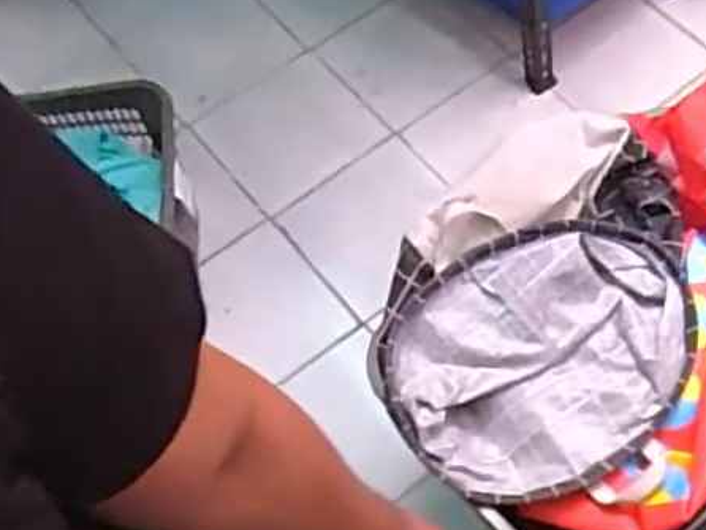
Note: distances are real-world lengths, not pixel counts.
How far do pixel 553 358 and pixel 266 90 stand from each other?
3.377ft

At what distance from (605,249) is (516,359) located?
17.1 cm

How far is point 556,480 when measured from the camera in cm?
96.1

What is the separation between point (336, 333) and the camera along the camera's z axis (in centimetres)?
167.5

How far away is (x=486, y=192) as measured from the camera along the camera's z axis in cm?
107.7

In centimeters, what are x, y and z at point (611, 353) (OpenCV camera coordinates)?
(29.9, 10.1, 102.0)

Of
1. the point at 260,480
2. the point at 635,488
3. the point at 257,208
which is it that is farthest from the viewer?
the point at 257,208

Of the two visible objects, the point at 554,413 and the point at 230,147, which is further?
the point at 230,147

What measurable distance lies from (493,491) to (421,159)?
934 millimetres

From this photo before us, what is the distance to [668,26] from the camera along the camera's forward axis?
167.7 centimetres

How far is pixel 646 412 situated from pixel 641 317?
112mm

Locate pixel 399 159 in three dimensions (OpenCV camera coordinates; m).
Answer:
(0.096, -0.201, 1.789)

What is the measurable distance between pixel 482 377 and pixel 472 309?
80 millimetres

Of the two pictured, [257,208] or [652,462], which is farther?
[257,208]

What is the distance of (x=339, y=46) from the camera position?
6.437ft

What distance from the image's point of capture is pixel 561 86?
1747mm

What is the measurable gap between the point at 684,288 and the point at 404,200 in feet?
2.742

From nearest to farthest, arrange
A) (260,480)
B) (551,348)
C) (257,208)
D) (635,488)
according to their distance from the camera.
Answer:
1. (260,480)
2. (635,488)
3. (551,348)
4. (257,208)

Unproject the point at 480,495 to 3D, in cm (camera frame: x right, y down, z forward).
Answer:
(13.5, 24.6, 94.9)

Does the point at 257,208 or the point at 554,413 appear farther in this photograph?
the point at 257,208

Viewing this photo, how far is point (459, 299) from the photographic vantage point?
3.393 ft

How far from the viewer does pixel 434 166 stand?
1.779 meters

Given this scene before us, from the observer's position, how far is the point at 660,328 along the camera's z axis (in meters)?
1.007
